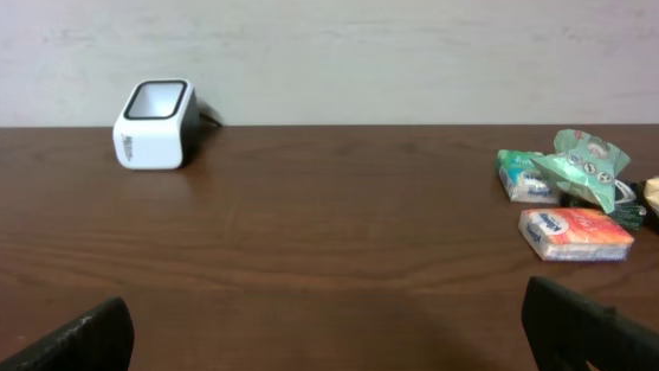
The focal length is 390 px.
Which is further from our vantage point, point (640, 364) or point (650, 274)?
point (650, 274)

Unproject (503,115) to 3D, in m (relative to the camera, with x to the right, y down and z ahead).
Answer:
(0.270, -0.109, 0.602)

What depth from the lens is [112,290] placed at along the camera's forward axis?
321mm

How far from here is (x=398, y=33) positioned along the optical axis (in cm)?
54.1

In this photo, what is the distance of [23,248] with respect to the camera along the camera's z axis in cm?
36.8

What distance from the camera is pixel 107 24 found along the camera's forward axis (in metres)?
0.541

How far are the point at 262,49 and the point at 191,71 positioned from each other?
11.7 cm

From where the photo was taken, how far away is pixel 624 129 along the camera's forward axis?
0.592 metres

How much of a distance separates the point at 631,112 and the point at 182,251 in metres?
0.668

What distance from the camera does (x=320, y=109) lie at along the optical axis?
0.604 meters

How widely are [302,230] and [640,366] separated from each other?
337 millimetres

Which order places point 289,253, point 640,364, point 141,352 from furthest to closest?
point 289,253 > point 141,352 > point 640,364

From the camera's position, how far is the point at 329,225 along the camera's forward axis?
15.61 inches

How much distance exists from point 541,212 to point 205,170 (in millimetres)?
387

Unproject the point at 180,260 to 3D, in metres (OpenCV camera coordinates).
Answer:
(-0.139, 0.070, 0.354)

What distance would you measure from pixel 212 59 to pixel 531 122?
1.645 feet

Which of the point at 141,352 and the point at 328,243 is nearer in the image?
the point at 141,352

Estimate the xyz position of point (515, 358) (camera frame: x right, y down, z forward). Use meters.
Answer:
(0.128, 0.119, 0.268)

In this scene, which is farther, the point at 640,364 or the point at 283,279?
the point at 283,279

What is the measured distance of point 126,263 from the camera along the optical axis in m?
0.349

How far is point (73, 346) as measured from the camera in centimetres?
7.0

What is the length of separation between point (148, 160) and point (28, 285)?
20.3 centimetres

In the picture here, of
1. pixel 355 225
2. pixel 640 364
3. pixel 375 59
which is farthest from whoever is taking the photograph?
pixel 375 59
